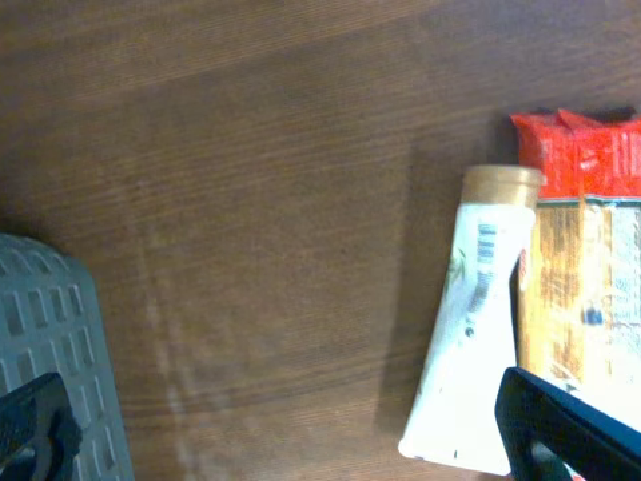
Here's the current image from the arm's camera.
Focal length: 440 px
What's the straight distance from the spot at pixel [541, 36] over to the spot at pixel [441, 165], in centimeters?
Best guess: 12.1 cm.

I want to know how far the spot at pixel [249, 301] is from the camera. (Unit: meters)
Roughly 0.345 m from the viewpoint.

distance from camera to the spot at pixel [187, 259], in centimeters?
Around 34.7 cm.

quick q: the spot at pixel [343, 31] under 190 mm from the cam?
No

